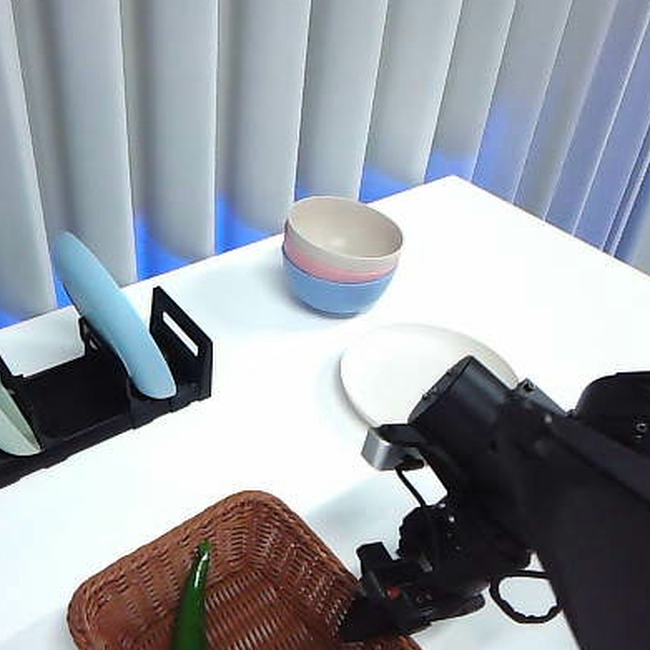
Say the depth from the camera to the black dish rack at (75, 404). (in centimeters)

Roughly 79.6 centimeters

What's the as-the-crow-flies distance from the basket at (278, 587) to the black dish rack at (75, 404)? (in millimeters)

Roughly 288 millimeters

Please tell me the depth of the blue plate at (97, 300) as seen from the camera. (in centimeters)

Roughly 70.6 centimeters

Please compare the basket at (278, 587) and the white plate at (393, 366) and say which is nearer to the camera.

The basket

